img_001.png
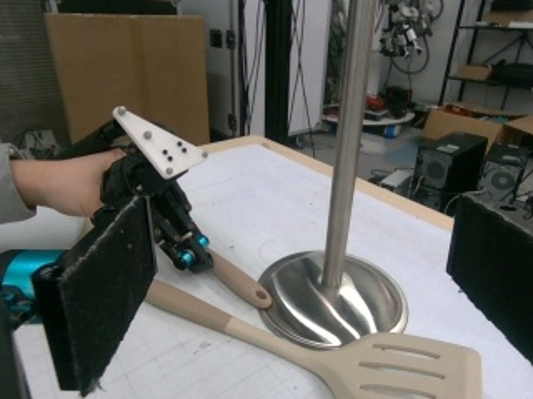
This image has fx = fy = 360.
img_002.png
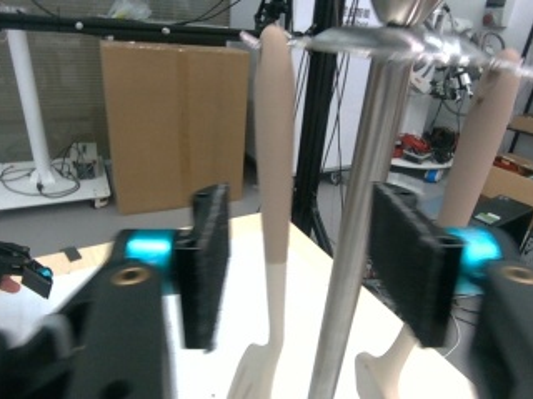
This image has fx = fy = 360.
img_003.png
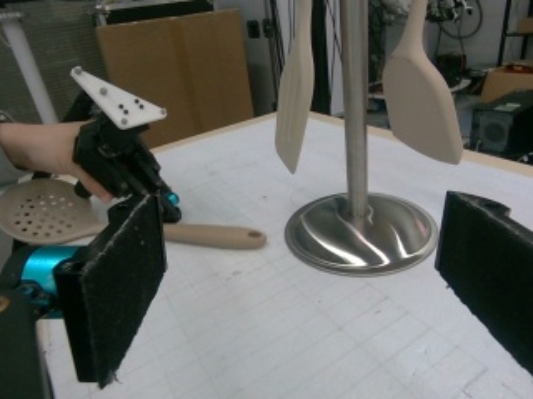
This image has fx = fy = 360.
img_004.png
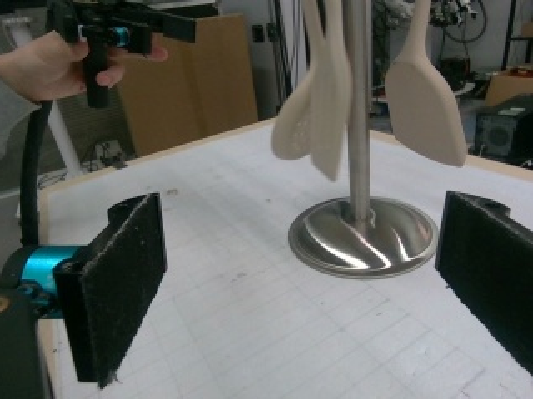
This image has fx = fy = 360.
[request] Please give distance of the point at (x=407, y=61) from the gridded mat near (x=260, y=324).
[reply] 0.25 m
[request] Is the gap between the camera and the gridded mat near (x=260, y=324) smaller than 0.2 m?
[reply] nope
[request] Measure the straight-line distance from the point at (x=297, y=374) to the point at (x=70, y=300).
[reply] 0.21 m
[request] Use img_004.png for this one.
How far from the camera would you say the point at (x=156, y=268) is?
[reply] 0.09 m
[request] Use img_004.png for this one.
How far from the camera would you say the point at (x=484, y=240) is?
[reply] 0.08 m
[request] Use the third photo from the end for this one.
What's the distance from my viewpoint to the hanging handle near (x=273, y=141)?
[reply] 0.15 m
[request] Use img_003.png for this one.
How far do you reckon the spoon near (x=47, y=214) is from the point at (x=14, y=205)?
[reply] 0.03 m
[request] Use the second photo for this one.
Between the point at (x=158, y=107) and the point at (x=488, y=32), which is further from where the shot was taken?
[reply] the point at (x=488, y=32)
